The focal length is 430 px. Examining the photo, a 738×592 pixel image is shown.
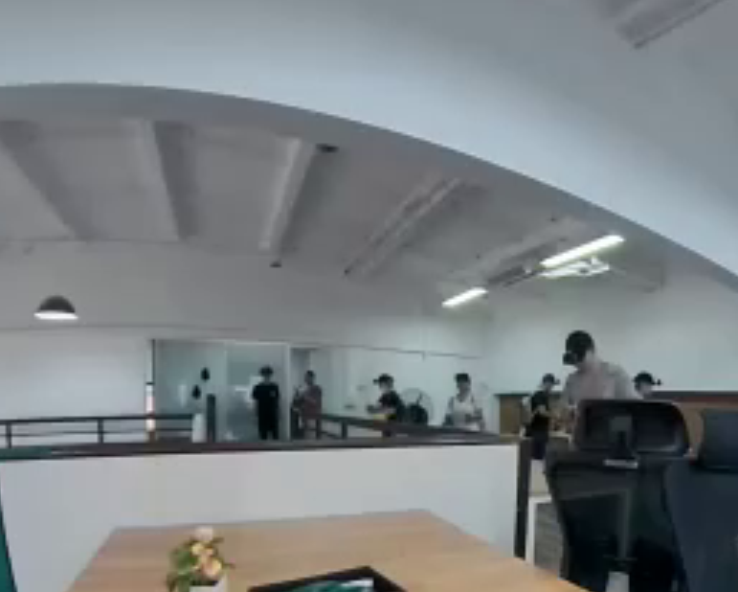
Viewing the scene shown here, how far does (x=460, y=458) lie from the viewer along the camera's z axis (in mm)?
1507

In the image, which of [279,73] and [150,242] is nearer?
[279,73]

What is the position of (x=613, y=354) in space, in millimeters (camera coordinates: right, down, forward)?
(3026, 603, 4875)

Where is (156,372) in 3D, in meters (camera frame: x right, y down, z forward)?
(-2.912, 0.889, 5.895)

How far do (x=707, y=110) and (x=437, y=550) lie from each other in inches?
138.87

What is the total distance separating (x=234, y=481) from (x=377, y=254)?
506.6 centimetres

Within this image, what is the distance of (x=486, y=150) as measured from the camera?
1.916 meters

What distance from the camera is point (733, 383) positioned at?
3407mm

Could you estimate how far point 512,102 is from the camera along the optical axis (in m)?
2.046

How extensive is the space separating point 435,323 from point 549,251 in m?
1.997

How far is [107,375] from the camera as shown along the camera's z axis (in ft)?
19.172

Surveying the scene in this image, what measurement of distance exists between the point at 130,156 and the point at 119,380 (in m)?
2.884

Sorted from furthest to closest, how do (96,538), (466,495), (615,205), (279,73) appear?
1. (615,205)
2. (279,73)
3. (466,495)
4. (96,538)

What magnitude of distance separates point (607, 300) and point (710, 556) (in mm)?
5080

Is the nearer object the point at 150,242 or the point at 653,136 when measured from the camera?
the point at 653,136

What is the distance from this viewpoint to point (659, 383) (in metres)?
4.145

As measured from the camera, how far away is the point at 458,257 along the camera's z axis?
245.22 inches

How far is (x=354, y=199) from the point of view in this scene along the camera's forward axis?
5641 millimetres

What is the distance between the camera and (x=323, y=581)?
23.22 inches

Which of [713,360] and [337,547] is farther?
[713,360]

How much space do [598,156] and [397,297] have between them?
4.542 meters

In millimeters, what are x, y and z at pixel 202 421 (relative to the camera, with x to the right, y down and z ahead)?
(-2306, 1566, 5790)

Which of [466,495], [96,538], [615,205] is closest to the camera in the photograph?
[96,538]
